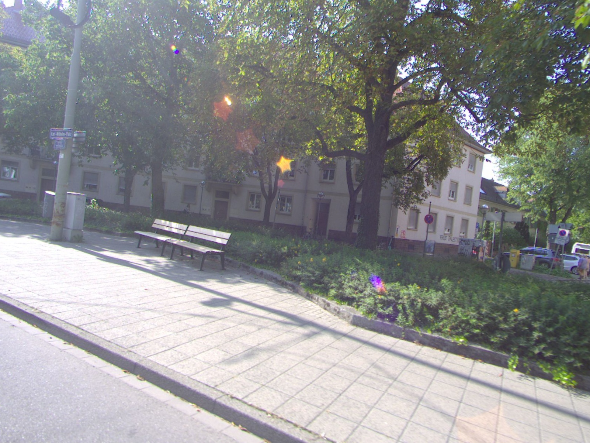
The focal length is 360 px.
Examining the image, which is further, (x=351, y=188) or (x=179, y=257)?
(x=351, y=188)

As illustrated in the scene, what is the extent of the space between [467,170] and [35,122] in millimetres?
32029

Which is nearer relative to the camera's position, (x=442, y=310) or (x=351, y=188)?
(x=442, y=310)

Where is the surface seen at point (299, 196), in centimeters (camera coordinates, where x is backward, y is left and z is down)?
(-3218, -42, -209)

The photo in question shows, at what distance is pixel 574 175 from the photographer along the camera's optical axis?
36.3 meters

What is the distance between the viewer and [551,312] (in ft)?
13.4

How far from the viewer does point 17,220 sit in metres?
14.6

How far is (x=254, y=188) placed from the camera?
33640mm

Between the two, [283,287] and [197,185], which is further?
[197,185]

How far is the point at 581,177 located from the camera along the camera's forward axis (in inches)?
1353

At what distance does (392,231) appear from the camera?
91.5 ft

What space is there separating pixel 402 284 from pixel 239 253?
480cm

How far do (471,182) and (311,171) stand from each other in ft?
50.6

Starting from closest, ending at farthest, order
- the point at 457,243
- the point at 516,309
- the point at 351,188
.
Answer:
the point at 516,309
the point at 351,188
the point at 457,243

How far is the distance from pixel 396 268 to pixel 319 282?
1.77 metres

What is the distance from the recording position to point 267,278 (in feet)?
24.8

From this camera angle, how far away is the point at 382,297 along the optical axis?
5099mm

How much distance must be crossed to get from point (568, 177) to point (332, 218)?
79.2 feet

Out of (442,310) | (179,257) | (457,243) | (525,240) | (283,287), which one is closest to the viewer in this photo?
(442,310)

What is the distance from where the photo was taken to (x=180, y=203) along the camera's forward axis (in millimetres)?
34916

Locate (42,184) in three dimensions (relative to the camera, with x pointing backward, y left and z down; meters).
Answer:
(-33.98, 22.47, -3.17)

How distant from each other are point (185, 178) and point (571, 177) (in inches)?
1528

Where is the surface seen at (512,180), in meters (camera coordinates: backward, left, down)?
(-36.85, -22.72, -4.13)
